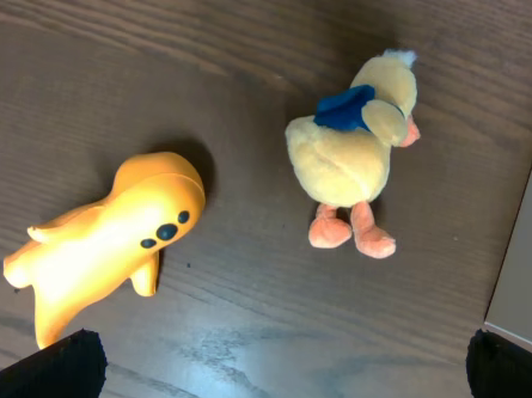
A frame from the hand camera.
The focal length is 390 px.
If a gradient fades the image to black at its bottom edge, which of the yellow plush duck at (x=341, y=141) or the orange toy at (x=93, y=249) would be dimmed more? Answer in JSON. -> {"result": "the orange toy"}
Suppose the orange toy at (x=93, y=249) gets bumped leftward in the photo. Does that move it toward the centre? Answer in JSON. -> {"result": "no"}
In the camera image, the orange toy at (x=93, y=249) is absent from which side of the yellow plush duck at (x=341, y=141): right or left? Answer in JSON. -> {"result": "right"}
